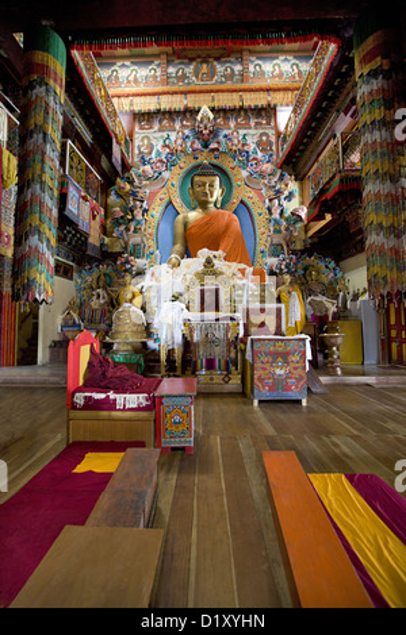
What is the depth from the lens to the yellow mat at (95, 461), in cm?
185.6
